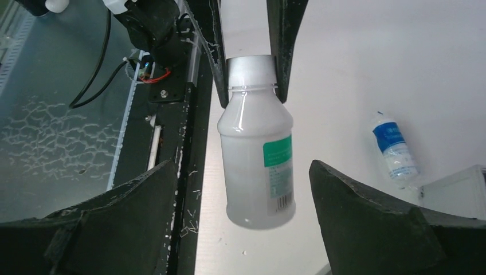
Please estimate the fingertips' distance from the blue label. Reply in plain English.
Around 268 mm, I'd say.
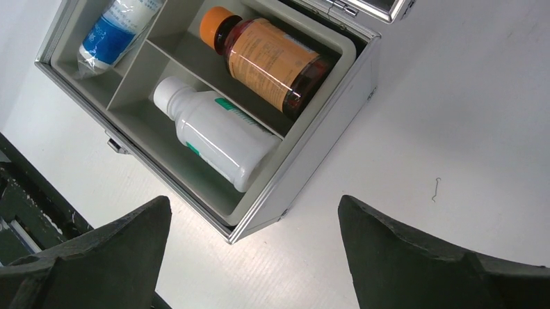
Please estimate the fingertips' distance from the white bottle located at <223, 135>. Reply in plain English.
Around 68 mm, I'd say.
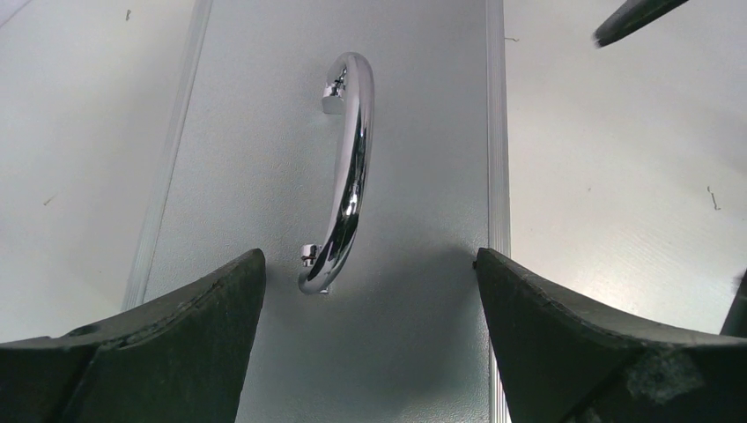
Please estimate the fingertips' distance from the chrome handle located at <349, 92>. Reply in plain English.
Around 63 mm, I'd say.
